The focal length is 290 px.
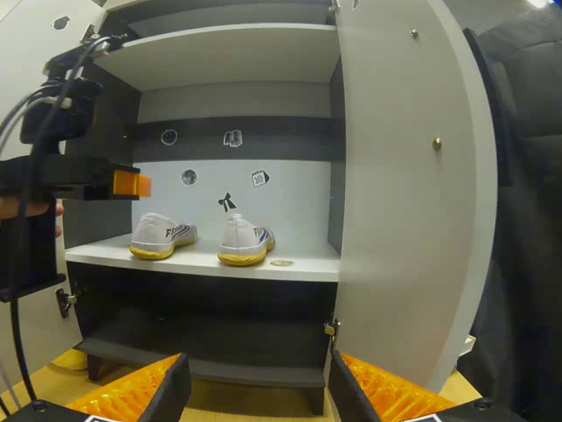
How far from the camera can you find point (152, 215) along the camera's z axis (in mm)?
371

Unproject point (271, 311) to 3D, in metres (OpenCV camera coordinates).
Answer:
(-0.020, 0.262, 0.602)

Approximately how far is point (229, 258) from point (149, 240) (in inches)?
4.86

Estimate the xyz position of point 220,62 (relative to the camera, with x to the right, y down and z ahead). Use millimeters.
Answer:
(-117, -353, 490)

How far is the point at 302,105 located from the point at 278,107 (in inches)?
2.26

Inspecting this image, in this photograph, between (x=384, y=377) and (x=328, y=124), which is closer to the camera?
(x=384, y=377)

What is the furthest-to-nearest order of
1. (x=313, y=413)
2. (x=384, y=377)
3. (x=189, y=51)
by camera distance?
(x=189, y=51), (x=313, y=413), (x=384, y=377)

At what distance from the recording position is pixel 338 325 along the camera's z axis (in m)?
0.327

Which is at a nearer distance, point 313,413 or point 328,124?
point 313,413

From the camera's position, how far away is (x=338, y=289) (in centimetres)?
35.7

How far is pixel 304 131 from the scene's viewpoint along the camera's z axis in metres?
0.619

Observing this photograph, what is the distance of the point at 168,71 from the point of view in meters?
0.507

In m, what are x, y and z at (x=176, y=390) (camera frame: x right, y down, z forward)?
(-0.048, 0.094, 0.097)

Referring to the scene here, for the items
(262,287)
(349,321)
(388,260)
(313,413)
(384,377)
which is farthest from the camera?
(262,287)

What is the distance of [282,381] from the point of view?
0.327m

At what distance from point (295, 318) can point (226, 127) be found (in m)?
0.515

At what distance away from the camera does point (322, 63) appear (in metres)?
0.494

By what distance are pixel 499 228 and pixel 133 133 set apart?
1163 millimetres

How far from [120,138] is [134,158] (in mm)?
84

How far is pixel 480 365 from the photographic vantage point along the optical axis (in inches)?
25.02

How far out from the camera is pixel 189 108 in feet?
2.014

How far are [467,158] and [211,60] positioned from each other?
538mm

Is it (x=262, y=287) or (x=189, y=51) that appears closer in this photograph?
(x=189, y=51)
